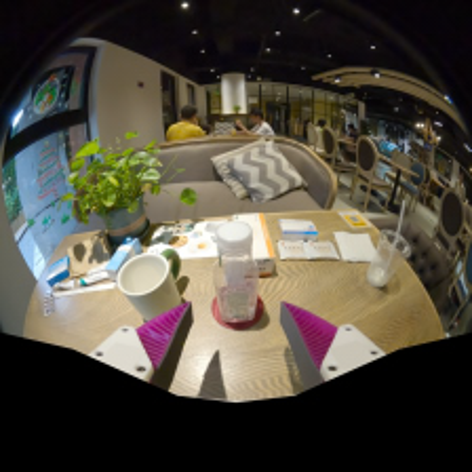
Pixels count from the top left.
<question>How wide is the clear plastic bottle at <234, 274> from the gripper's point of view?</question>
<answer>Around 0.054 metres across.</answer>
